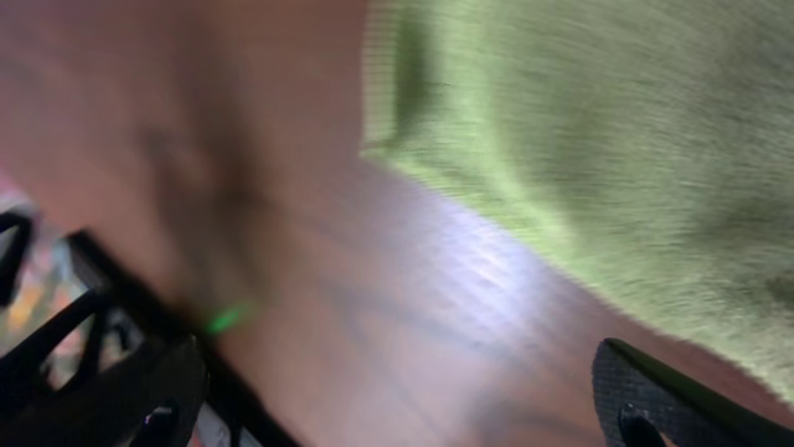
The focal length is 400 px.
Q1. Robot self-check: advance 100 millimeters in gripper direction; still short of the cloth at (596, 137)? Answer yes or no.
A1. No.

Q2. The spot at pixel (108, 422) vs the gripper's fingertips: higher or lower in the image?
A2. Lower.

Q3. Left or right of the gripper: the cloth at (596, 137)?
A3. right

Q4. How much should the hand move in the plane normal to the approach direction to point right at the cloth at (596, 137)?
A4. 62 millimeters to the right; 44 millimeters up.

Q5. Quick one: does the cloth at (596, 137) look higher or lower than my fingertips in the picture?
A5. Higher.

